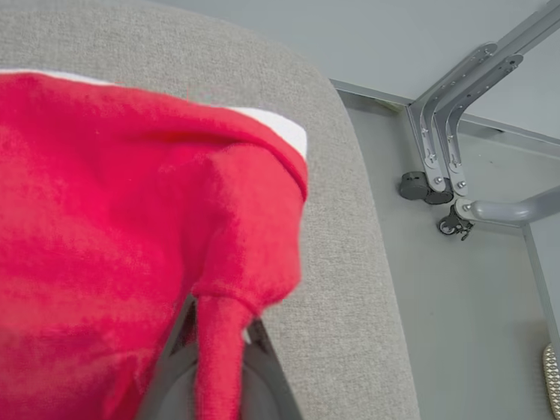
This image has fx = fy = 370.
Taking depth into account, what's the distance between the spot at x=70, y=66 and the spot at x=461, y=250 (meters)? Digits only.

0.846

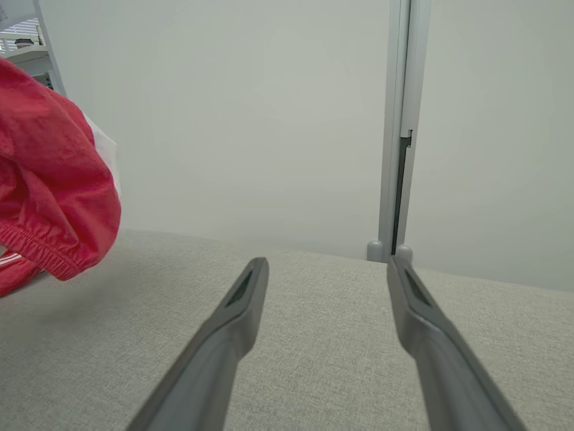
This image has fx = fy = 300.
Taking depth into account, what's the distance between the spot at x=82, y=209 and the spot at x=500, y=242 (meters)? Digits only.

0.712

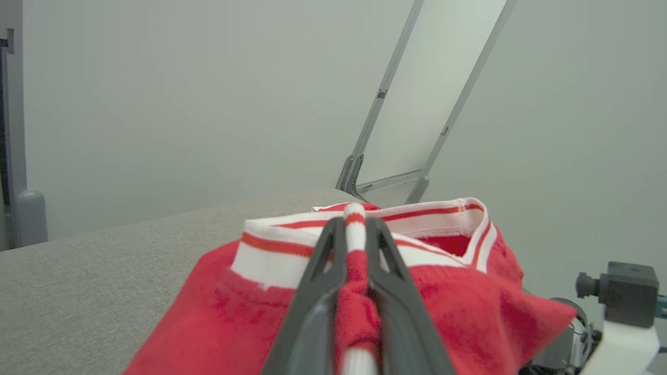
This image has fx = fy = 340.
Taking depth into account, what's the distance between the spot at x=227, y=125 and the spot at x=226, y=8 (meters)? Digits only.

0.255

